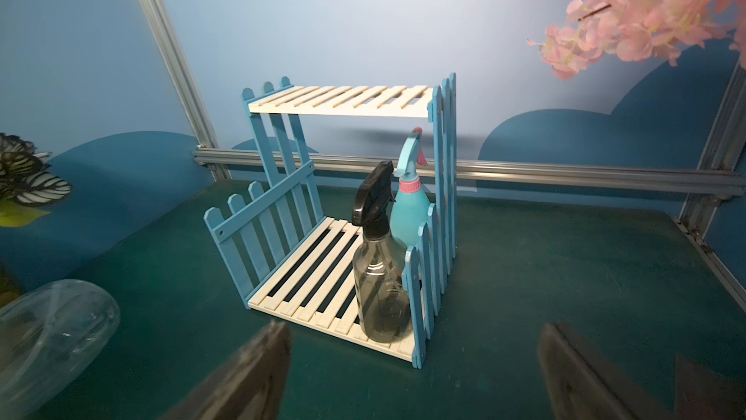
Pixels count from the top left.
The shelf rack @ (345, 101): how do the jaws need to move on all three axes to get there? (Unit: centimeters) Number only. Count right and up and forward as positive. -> [-9.1, +0.2, +33.7]
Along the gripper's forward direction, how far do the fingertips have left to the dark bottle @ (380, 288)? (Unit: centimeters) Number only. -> 19.9
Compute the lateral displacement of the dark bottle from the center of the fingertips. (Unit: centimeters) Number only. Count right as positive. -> -3.8
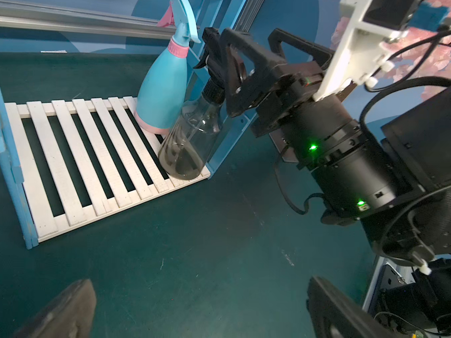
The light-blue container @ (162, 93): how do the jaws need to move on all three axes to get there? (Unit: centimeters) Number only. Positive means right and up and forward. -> [-6.1, +0.5, +30.0]
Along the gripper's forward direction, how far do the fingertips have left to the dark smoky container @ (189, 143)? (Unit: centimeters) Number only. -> 23.3
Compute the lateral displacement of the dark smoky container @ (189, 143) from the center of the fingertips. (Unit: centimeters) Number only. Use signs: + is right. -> -1.7
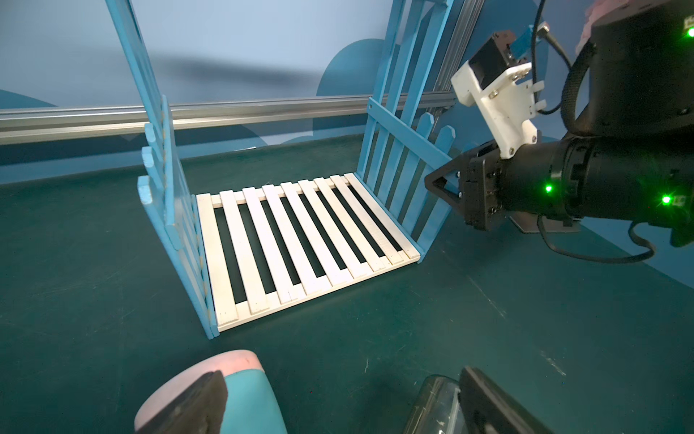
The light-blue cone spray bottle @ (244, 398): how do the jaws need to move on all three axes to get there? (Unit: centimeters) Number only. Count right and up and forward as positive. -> [-6.4, -7.5, +3.5]
